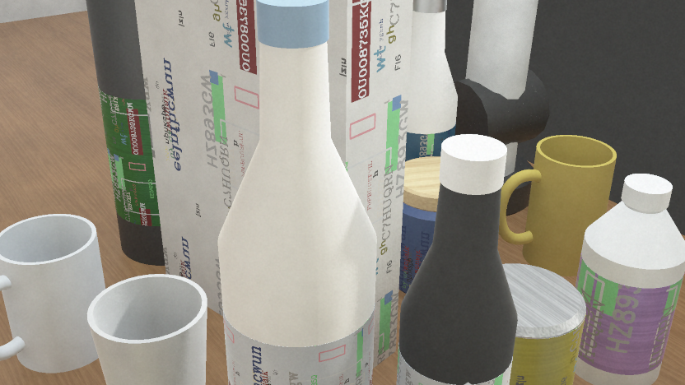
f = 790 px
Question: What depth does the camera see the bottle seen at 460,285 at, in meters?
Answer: 0.378 metres

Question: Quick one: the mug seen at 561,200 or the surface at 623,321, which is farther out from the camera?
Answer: the mug seen at 561,200

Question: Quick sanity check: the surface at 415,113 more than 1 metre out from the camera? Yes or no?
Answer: no

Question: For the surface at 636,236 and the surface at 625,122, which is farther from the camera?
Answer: the surface at 625,122

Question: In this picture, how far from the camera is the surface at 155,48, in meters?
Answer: 0.565 metres

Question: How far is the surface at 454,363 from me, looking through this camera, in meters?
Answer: 0.387 metres

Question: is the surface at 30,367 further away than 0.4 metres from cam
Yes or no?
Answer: yes

